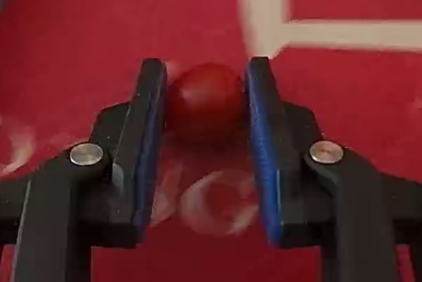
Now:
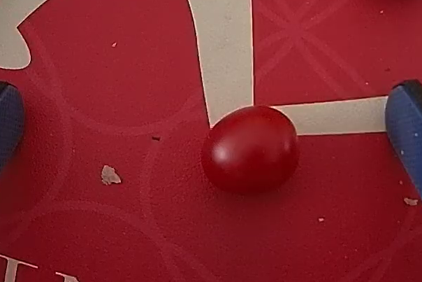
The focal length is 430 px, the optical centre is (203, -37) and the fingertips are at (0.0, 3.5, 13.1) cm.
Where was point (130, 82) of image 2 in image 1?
[184, 3]
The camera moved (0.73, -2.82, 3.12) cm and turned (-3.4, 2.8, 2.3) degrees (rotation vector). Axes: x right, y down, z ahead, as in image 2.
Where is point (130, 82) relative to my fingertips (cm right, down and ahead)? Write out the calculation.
In image 1: (184, 3)
Lens distortion: small
Corrected for the turn = (184, 3) rotated by (3.4, -2.8, -2.3) degrees = (164, -21)
Disparity in y = -21 - 82 = -103 px
Pixels from centre = -21 - (-37) = 16 px
Depth = (focal length * move down - pixels from centre * move ahead) / disparity = (430 * (-2.82) - 16 * 3.12) / (-103) = (-1212.6 - 49.92) / (-103) = -1262.52 / (-103) = 12.3 cm
Right of the camera = (x - centre x) * depth / focal length = (130 - 203) * 12.3 / 430 = -2.1 cm
Down from the camera = (y - centre y) * depth / focal length = (82 - (-37)) * 12.3 / 430 = 3.4 cm
From the fingertips = (right, down, depth) - fingertips = (-2.1, 3.4, 12.3) - (0.0, 3.5, 13.1) = (-2.1, -0.1, -0.8) cm
Would the fingertips close on that exact spot? maybe
